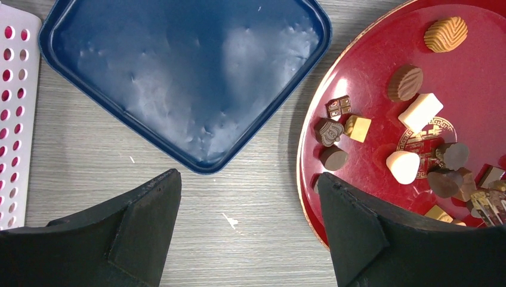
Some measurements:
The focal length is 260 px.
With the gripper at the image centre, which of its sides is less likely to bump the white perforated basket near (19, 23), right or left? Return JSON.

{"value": "right"}

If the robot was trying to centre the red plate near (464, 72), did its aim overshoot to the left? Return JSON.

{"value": "yes"}

